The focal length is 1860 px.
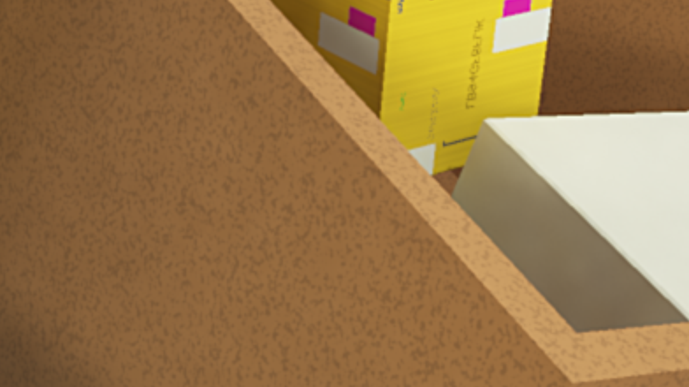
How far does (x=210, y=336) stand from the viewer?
40.2cm

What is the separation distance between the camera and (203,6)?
0.402 metres

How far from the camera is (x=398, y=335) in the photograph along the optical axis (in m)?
0.357

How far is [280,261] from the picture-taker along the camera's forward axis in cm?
38.3

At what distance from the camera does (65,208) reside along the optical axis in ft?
1.456

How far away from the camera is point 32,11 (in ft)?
1.489

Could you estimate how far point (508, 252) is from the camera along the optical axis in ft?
1.632

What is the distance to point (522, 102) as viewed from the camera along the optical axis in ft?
1.730
